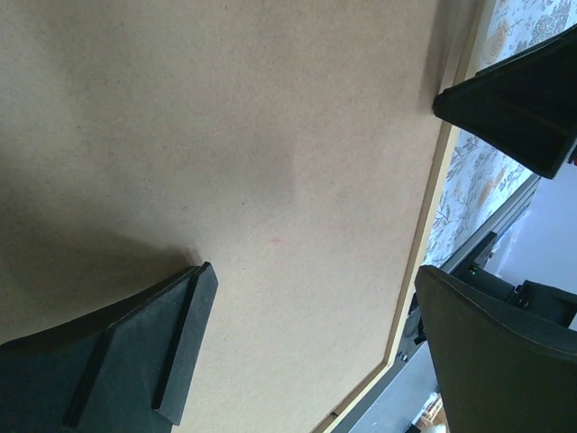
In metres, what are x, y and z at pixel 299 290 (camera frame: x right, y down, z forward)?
(0.006, 0.041, 0.213)

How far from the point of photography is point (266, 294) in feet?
0.629

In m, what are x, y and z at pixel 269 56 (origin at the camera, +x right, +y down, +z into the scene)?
(-0.006, -0.054, 0.131)

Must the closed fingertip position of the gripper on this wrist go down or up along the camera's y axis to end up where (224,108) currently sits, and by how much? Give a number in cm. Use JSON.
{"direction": "up", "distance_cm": 5.5}

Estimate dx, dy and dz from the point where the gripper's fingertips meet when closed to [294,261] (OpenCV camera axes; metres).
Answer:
(-0.006, 0.002, 0.048)

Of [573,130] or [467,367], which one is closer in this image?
[467,367]

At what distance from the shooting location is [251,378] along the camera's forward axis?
0.217 metres

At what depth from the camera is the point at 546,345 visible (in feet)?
0.216

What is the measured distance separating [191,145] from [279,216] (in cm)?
5.9

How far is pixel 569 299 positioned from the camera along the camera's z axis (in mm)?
409

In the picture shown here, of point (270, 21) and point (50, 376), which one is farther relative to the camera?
point (270, 21)

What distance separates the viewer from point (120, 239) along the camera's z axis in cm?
12.2

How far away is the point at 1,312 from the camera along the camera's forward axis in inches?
4.18

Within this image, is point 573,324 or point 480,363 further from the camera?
point 573,324

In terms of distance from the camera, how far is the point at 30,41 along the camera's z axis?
86 mm

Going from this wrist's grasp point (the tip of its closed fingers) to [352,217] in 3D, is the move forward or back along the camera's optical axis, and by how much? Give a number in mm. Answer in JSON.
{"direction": "forward", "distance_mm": 71}

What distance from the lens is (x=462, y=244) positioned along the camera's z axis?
46.4 centimetres

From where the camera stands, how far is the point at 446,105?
221mm

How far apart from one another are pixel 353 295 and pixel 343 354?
0.065 metres

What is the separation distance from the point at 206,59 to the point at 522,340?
10.8 cm

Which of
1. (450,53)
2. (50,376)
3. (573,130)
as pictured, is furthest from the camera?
(450,53)

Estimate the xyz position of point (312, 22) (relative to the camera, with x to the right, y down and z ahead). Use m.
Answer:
(0.009, -0.069, 0.137)

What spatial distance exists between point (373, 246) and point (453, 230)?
195 millimetres

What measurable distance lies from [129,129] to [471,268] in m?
0.492

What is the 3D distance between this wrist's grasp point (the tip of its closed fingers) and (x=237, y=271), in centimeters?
3.6

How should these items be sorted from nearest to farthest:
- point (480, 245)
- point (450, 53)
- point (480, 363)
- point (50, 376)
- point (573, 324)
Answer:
point (50, 376) → point (480, 363) → point (450, 53) → point (573, 324) → point (480, 245)

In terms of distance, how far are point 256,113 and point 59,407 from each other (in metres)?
0.103
